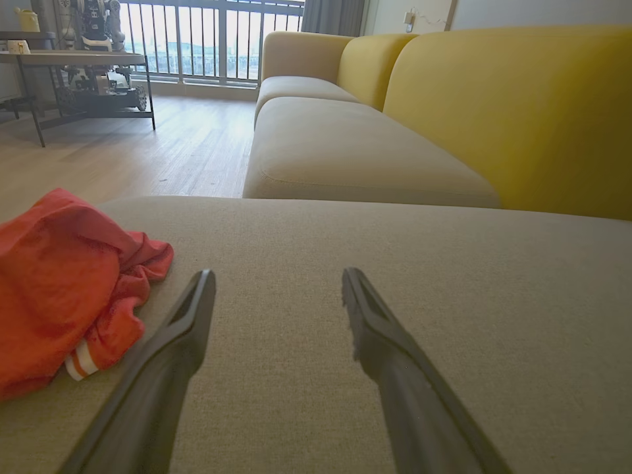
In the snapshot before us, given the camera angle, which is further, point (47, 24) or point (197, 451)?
point (47, 24)

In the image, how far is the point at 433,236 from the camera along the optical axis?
1.355 feet

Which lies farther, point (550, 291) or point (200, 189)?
point (200, 189)

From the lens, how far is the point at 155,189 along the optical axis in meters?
1.34

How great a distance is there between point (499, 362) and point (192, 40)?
164.93 inches

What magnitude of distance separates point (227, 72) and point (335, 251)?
3946 millimetres

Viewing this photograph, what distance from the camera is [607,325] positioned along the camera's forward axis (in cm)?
30.7

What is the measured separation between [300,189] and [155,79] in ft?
12.38

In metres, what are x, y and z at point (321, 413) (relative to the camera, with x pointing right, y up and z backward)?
(0.004, -0.112, -0.202)

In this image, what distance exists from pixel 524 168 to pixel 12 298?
90.2 cm

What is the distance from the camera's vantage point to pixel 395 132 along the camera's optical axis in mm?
1077

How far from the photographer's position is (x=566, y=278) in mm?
367

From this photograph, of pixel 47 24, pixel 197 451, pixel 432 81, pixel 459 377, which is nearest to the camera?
pixel 197 451

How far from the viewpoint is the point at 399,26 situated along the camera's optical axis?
238.1 cm

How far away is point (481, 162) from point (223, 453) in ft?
3.05

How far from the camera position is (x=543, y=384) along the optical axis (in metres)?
0.24

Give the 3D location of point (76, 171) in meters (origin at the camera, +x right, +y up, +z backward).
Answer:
(-1.135, 0.317, -1.411)

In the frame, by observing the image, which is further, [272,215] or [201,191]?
[201,191]

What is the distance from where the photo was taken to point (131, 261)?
0.26 m

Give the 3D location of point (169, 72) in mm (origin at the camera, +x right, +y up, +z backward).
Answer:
(-1670, 1897, -3568)

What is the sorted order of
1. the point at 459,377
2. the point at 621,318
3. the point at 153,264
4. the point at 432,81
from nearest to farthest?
the point at 459,377
the point at 153,264
the point at 621,318
the point at 432,81

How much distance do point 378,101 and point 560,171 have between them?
47.84 inches

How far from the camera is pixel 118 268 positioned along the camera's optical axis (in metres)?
0.23
